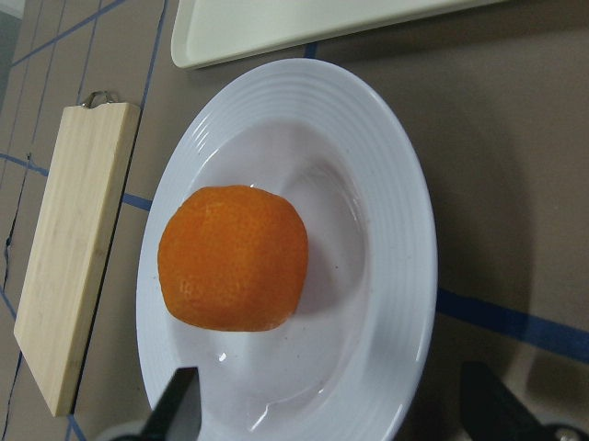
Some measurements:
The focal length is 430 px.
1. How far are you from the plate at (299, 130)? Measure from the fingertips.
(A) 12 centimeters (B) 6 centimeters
A
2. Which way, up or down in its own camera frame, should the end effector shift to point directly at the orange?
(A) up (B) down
A
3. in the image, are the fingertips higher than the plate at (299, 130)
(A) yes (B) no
B
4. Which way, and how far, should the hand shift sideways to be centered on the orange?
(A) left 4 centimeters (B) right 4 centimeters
A
